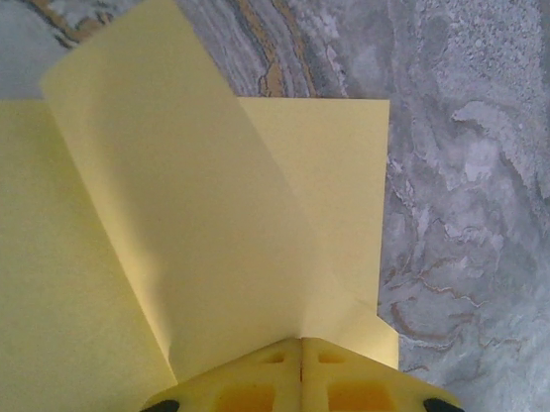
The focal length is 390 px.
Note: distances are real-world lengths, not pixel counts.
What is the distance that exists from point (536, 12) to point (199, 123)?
13.9 centimetres

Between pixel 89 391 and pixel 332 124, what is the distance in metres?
0.068

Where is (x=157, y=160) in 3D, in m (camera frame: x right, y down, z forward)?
(-0.019, -0.007, 0.063)

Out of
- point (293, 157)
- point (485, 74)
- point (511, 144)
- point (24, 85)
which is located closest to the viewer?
point (24, 85)

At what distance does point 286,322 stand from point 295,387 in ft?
0.071

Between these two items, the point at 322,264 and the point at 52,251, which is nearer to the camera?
the point at 52,251

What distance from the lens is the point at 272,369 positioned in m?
0.073

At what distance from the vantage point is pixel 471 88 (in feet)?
0.391

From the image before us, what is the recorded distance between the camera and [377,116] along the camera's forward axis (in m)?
0.095

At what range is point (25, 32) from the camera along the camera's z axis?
0.168 feet

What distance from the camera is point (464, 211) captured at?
132 millimetres

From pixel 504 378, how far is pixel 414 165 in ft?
0.518

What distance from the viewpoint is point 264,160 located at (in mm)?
76

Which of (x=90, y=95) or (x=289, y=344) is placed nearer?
(x=90, y=95)

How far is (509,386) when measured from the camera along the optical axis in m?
0.204

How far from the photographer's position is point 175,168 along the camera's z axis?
0.065 metres

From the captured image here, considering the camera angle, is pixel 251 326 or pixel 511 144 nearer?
pixel 251 326

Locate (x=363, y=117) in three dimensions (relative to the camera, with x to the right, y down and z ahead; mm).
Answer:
(21, -21, 92)

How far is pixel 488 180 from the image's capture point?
0.454 ft

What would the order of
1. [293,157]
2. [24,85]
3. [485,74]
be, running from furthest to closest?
1. [485,74]
2. [293,157]
3. [24,85]

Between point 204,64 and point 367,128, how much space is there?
4.4cm

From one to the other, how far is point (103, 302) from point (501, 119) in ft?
0.456

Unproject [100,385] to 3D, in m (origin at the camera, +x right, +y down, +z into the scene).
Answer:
(-0.029, 0.030, 0.065)
